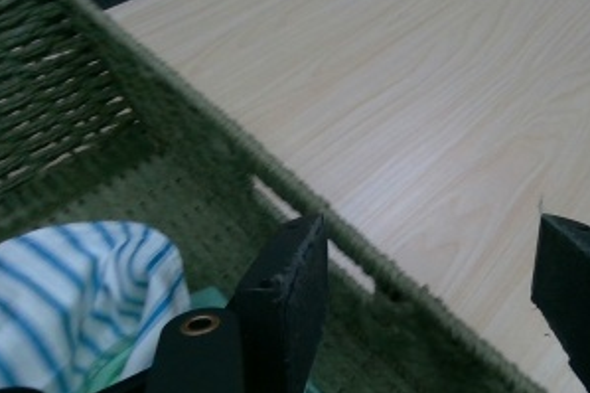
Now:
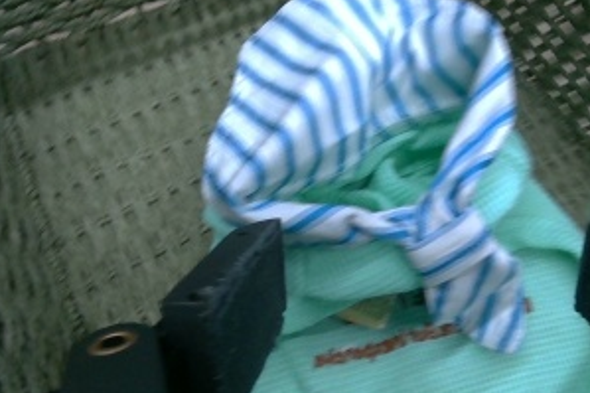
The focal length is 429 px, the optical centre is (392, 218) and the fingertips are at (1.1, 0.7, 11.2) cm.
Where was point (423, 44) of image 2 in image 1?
[114, 274]
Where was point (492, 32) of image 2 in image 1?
[152, 268]
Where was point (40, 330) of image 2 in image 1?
out of view
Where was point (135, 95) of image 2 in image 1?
out of view
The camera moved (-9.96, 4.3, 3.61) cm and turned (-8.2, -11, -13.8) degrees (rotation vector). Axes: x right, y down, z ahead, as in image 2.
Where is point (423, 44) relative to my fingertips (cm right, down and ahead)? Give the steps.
Same point in image 1: (114, 274)
Lens distortion: small
With the camera's turn undone = (114, 274) rotated by (8.2, 11, 13.8) degrees = (221, 158)
Parallax in x = 221 - 423 = -202 px
Pixels from centre = 221 - 392 = -171 px
Depth = (focal length * move right - pixels from centre * move ahead) / parallax = (429 * (-9.96) - (-171) * 3.61) / (-202) = (-4272.84 - (-617.31)) / (-202) = -3655.53 / (-202) = 18.1 cm
Right of the camera = (x - centre x) * depth / focal length = (423 - 392) * 18.1 / 429 = 1.3 cm
Down from the camera = (y - centre y) * depth / focal length = (44 - 218) * 18.1 / 429 = -7.3 cm
Offset = (right, down, depth) - fingertips = (1.3, -7.3, 18.1) - (1.1, 0.7, 11.2) = (0.2, -8.0, 6.9) cm
Would closing now pinch that exact spot? no
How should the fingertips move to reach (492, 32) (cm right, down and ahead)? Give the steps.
Same point in image 1: (152, 268)
Lens distortion: small
With the camera's turn undone = (152, 268) rotated by (8.2, 11, 13.8) degrees = (252, 161)
Parallax in x = 252 - 492 = -240 px
Pixels from centre = 252 - 392 = -140 px
Depth = (focal length * move right - pixels from centre * move ahead) / parallax = (429 * (-9.96) - (-140) * 3.61) / (-240) = (-4272.84 - (-505.4)) / (-240) = -3767.44 / (-240) = 15.7 cm
Right of the camera = (x - centre x) * depth / focal length = (492 - 392) * 15.7 / 429 = 3.7 cm
Down from the camera = (y - centre y) * depth / focal length = (32 - 218) * 15.7 / 429 = -6.8 cm
Offset = (right, down, depth) - fingertips = (3.7, -6.8, 15.7) - (1.1, 0.7, 11.2) = (2.6, -7.5, 4.5) cm
Would closing now pinch that exact spot? no
